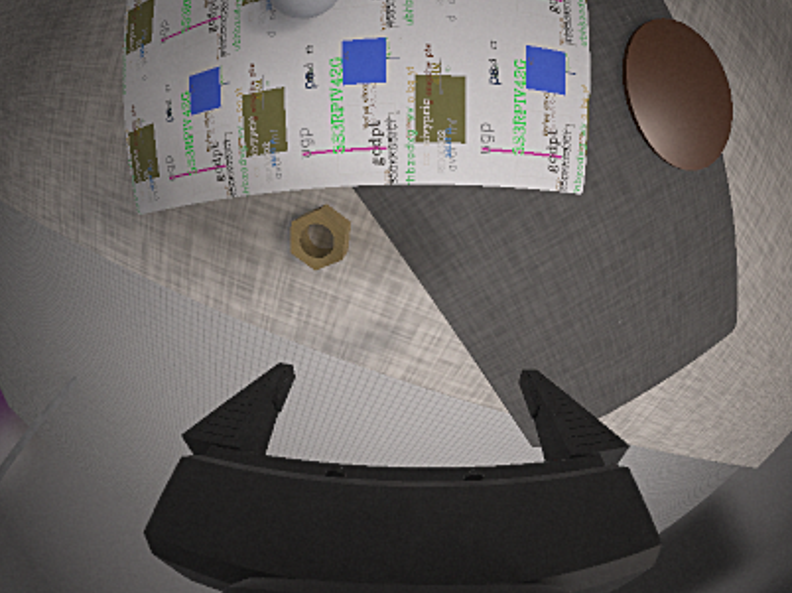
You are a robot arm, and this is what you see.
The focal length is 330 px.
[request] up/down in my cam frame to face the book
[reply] Up.
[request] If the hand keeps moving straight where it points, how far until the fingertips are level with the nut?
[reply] 51 mm.
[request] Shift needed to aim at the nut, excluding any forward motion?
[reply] Left 47 mm; up 33 mm.
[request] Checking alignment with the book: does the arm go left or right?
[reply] Left.
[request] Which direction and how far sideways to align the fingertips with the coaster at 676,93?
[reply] Right 139 mm.
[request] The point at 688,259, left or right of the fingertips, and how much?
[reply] Right 175 mm.
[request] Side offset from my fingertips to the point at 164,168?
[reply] Left 118 mm.
